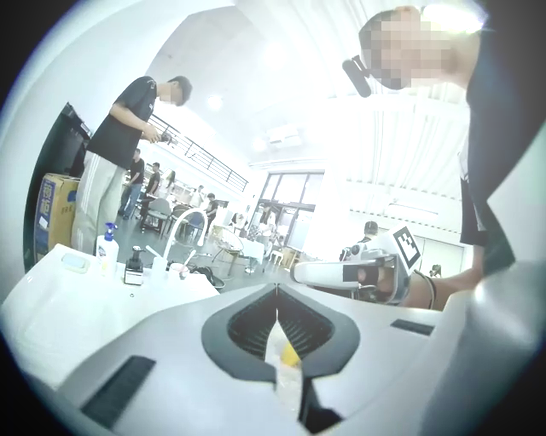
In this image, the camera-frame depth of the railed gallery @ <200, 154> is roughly 17.5 feet.
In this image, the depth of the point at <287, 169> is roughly 20.5 feet.
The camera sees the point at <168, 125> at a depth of 12.7 feet.
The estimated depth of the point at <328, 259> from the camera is 13.2 feet.
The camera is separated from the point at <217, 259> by 8.2 feet.
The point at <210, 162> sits 18.1 feet from the camera.
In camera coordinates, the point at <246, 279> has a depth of 6.8 feet.
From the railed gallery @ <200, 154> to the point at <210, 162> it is 2.0 feet.
